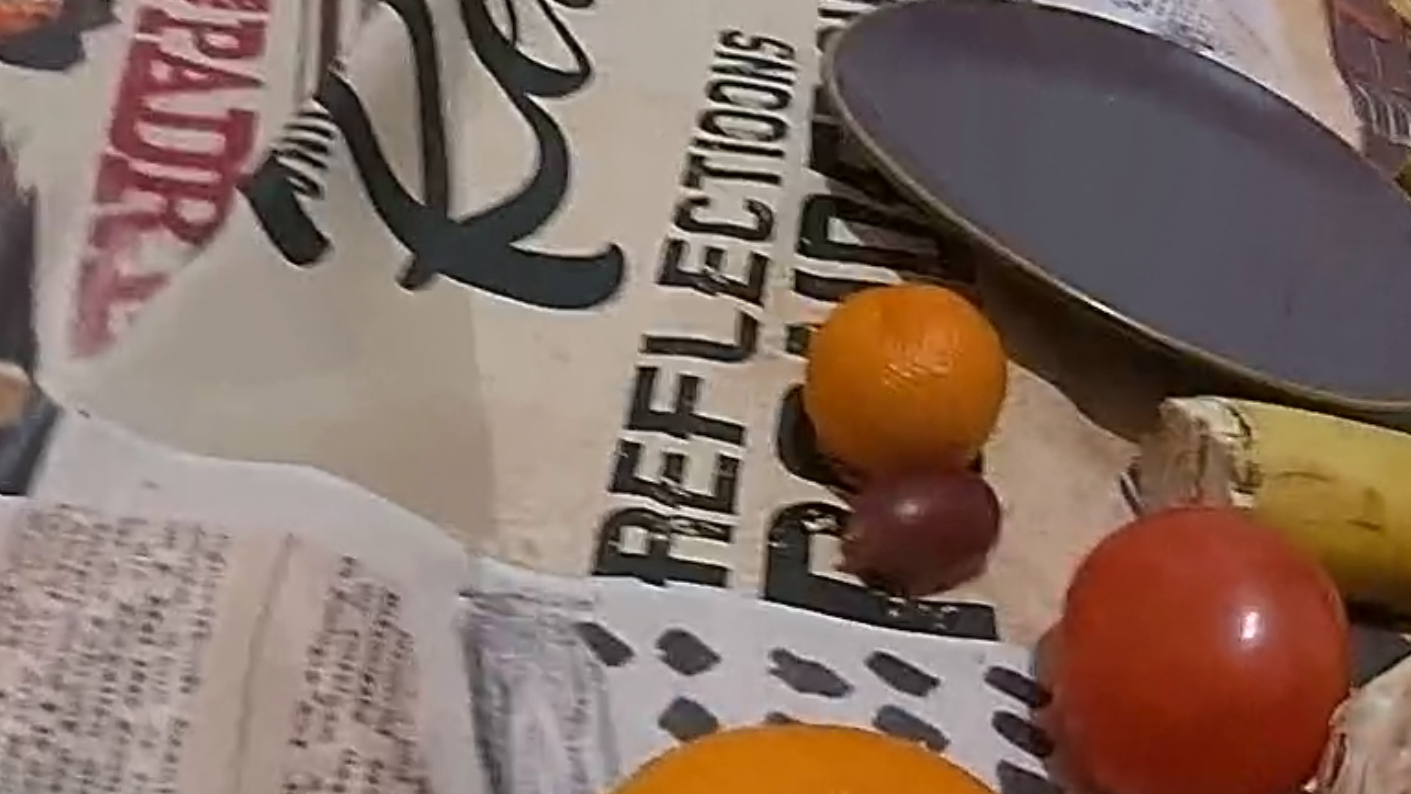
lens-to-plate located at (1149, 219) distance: 0.28 m.
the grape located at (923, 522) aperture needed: 0.03 m.
